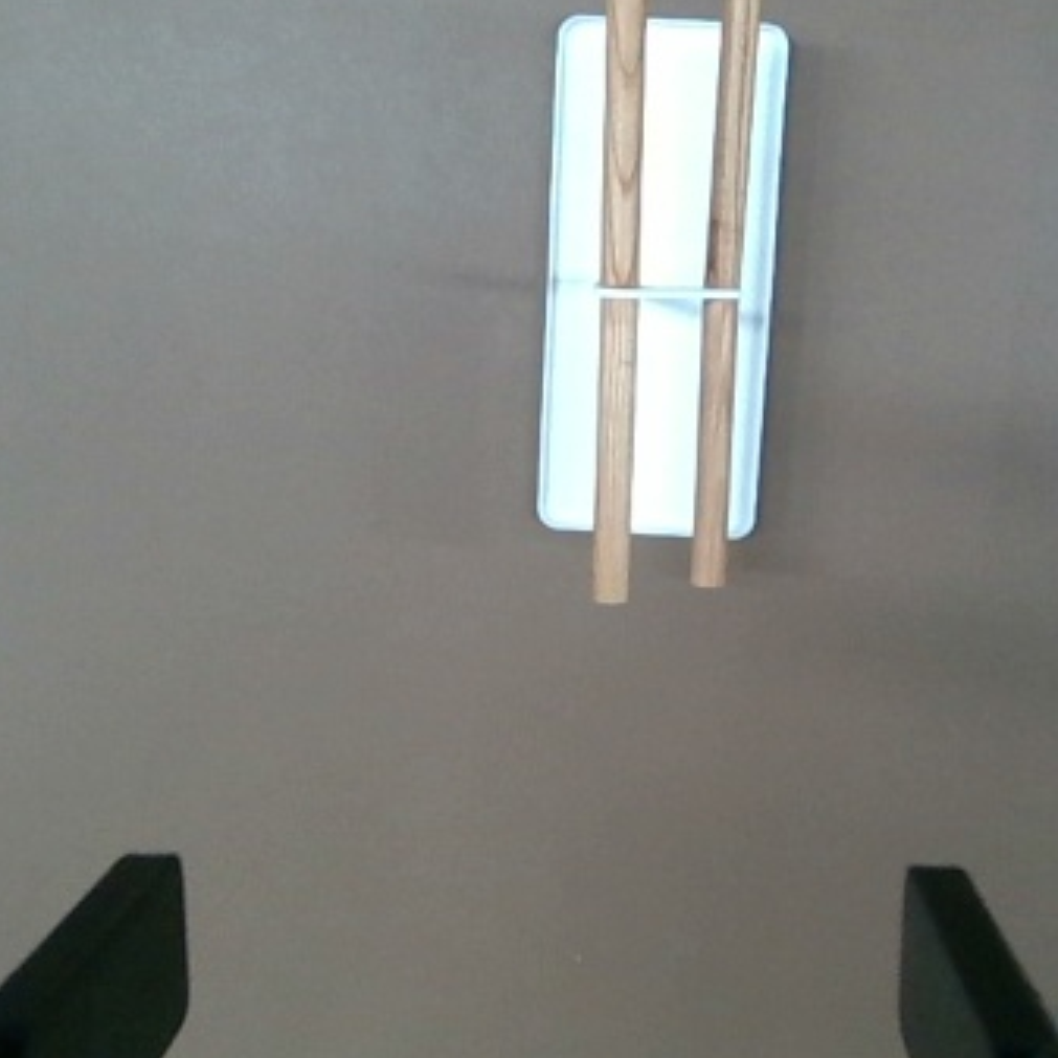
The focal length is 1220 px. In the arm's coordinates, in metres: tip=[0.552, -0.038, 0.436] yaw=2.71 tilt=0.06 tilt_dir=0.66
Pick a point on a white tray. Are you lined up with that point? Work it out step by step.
White tray: at (679, 45)
Going straight down, the gripper lands at: (618, 521)
Gap right in the image: about 0.028 m
Gap up in the image: about 0.195 m
Image right, in the arm's axes = (cos(yaw), sin(yaw)) = (cos(2.71), sin(2.71)) = (-0.908, 0.418)
Image up, in the arm's axes = (-sin(yaw), cos(yaw)) = (-0.418, -0.908)
Move = gap right * image right + gap up * image up = 0.028 * (-0.908, 0.418) + 0.195 * (-0.418, -0.908) = (-0.107, -0.165) m
Goal = tip + move = (0.552, -0.038) + (-0.107, -0.165) = (0.445, -0.203) m
Distance to move = sqrt((-0.107)^2 + (-0.165)^2) = 0.197 m
Lined up (within 0.02 m)? 0.197 >= 0.02, so no
